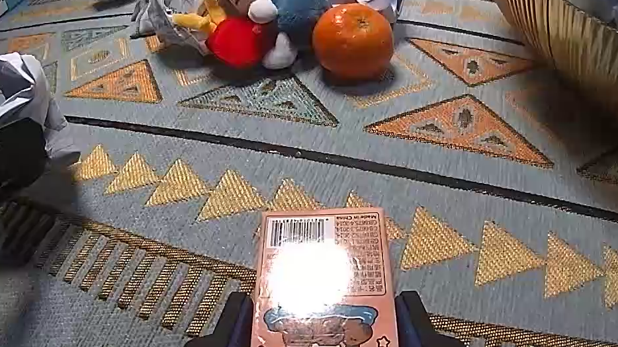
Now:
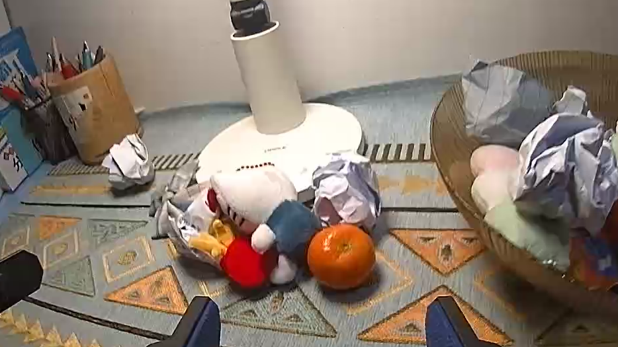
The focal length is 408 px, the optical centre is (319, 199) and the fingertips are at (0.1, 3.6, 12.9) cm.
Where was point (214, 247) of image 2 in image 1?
[202, 24]
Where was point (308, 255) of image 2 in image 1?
[314, 32]
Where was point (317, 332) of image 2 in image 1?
[314, 120]
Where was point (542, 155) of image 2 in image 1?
out of view
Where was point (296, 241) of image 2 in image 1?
[301, 16]
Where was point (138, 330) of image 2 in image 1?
[95, 121]
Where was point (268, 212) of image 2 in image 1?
out of view
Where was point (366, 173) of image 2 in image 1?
out of view
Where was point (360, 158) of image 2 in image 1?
out of view
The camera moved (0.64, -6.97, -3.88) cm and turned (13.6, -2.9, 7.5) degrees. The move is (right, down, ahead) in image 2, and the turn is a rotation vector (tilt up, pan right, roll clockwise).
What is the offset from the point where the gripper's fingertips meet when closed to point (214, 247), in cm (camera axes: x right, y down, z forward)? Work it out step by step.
Match in image 1: (202, 24)
Lens distortion: too large to triangulate
Estimated depth ≈ 26.2 cm
Right of the camera ≈ -6.9 cm
Down from the camera ≈ 3.2 cm
Offset = (right, down, depth) − fingertips = (-6.9, 3.2, 26.2) − (0.1, 3.6, 12.9) = (-7.0, -0.4, 13.3) cm
Between the fingers? no
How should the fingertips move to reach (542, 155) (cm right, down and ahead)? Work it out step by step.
Match in image 1: out of view, so can't triangulate
Estimated depth ≈ 16.7 cm
Right of the camera ≈ 10.3 cm
Down from the camera ≈ -2.0 cm
Offset = (right, down, depth) − fingertips = (10.3, -2.0, 16.7) − (0.1, 3.6, 12.9) = (10.2, -5.6, 3.8) cm
Between the fingers? no
